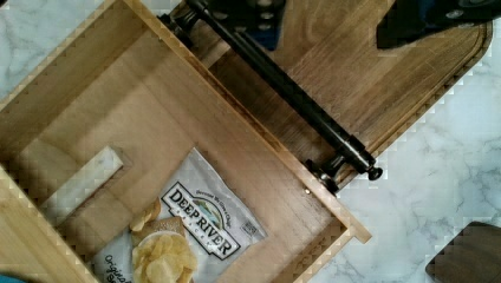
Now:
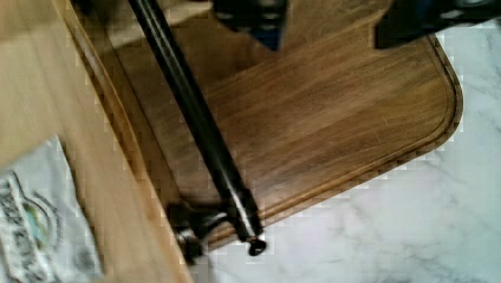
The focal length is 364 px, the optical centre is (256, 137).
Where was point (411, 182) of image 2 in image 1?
[470, 91]
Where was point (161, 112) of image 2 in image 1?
[257, 107]
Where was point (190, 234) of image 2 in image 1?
[326, 176]
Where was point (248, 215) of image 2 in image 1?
[360, 152]
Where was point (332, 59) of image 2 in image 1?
[372, 19]
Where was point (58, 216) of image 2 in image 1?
[220, 202]
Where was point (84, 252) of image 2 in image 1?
[247, 222]
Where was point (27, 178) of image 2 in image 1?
[188, 183]
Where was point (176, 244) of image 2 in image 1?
[321, 184]
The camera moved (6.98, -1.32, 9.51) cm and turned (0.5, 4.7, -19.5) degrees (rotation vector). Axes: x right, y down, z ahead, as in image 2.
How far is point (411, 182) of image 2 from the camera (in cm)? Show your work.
In image 1: (470, 91)
Lens distortion: small
With the camera's turn undone = (470, 91) rotated by (-0.5, -4.7, 19.5) degrees = (434, 162)
Parallax in x = 434 - 411 = 23 px
Pixels from centre = 434 - 256 = 178 px
Depth = (focal length * move right - pixels from centre * move ahead) / parallax = (364 * 6.98 - 178 * 9.51) / 23 = (2540.72 - 1692.78) / 23 = 847.94 / 23 = 36.9 cm
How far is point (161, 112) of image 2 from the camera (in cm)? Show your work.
In image 1: (257, 107)
Lens distortion: small
With the camera's turn undone = (257, 107) rotated by (-0.5, -4.7, 19.5) degrees = (237, 107)
Parallax in x = 237 - 161 = 76 px
Pixels from centre = 237 - 256 = -19 px
Depth = (focal length * move right - pixels from centre * move ahead) / parallax = (364 * 6.98 - (-19) * 9.51) / 76 = (2540.72 - (-180.69)) / 76 = 2721.41 / 76 = 35.8 cm
